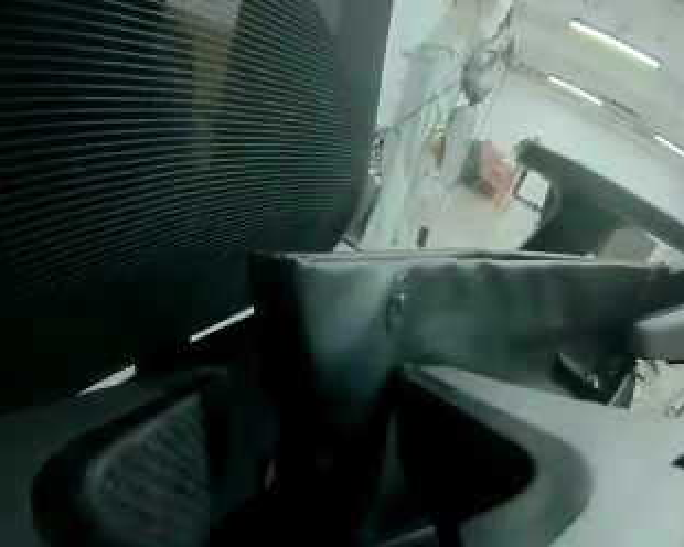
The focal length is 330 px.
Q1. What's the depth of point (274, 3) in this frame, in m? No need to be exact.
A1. about 0.16 m

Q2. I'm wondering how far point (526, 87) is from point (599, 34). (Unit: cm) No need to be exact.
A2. about 333 cm

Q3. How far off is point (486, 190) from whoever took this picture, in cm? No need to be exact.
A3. about 521 cm

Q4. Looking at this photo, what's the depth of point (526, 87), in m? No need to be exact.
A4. about 6.04 m

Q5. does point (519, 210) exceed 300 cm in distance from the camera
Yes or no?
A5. yes

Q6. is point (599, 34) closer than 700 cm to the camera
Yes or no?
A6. yes

